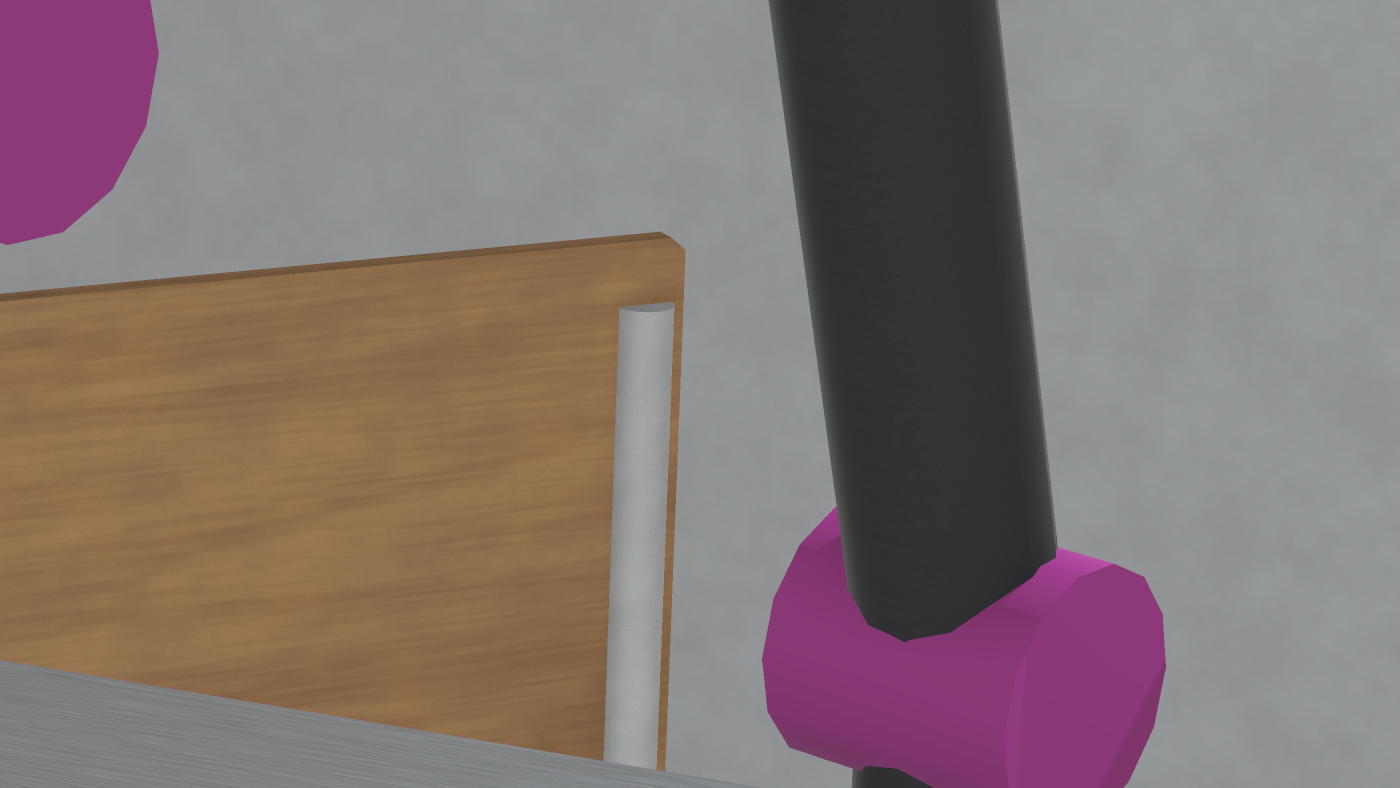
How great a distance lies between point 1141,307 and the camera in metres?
3.51

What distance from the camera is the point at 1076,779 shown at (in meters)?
1.06

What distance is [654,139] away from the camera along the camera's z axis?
3595 mm

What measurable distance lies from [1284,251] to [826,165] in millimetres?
2500

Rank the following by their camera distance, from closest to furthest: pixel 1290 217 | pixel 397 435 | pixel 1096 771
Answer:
pixel 1096 771 < pixel 397 435 < pixel 1290 217

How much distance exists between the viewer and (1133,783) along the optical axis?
142.20 inches

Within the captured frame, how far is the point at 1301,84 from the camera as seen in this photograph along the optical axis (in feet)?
11.25

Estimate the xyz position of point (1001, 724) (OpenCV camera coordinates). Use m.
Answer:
(0.064, 0.070, 1.032)

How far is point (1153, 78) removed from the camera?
346.1cm

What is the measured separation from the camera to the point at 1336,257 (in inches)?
135.97

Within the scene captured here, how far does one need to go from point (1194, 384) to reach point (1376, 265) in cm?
16.3

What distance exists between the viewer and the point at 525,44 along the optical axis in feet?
11.83

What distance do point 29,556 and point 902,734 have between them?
1193mm

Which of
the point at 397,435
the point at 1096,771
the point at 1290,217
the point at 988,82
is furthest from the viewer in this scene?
the point at 1290,217

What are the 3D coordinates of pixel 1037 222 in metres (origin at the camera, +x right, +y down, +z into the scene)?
(0.244, -0.124, 3.517)

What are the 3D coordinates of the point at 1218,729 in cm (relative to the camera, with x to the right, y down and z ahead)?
(38.1, 24.7, 357.9)

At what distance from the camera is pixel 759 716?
369.4 centimetres

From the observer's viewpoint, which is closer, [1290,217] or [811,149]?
[811,149]

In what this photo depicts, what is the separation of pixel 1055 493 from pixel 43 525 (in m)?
1.49

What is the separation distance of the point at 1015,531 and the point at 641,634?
4.285ft

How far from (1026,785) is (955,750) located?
1.7 cm

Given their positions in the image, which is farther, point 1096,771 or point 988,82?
point 1096,771

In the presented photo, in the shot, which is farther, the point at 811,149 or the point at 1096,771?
the point at 1096,771
